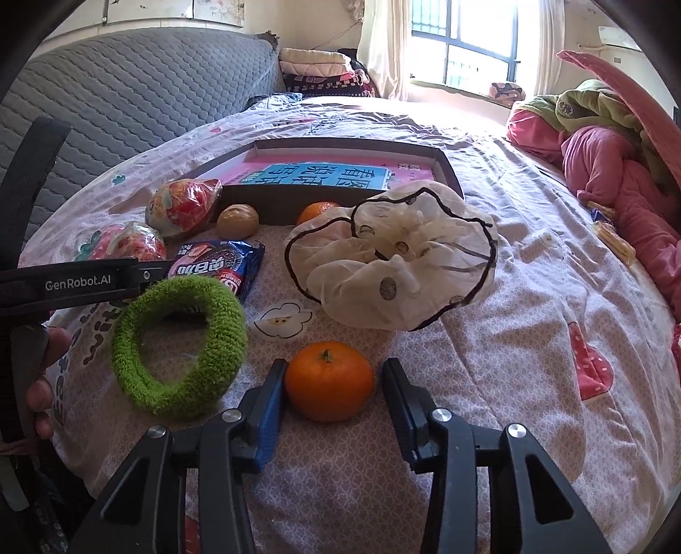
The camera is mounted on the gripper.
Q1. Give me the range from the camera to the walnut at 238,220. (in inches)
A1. Approx. 7.0 inches

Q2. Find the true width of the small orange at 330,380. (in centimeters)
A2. Approx. 3.7 centimeters

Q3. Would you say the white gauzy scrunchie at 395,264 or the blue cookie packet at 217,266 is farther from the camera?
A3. The blue cookie packet

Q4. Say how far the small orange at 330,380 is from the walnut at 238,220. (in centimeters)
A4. Approx. 13.9 centimeters

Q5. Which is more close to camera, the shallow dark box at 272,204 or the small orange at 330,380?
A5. The small orange

